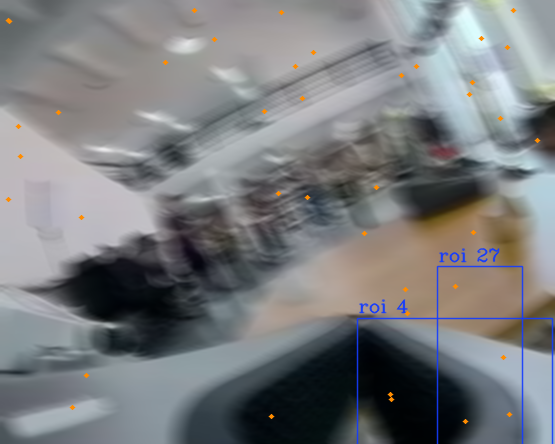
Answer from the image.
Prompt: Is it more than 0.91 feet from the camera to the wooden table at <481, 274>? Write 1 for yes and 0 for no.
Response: 1

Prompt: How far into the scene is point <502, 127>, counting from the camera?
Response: around 9.5 feet

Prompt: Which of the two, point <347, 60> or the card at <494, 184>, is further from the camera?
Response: point <347, 60>

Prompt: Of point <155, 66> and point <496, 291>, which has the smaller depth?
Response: point <496, 291>

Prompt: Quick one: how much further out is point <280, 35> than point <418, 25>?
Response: around 4.0 feet

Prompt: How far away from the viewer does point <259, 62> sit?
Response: around 19.6 feet

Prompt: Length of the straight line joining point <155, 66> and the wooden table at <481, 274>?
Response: around 24.5 feet

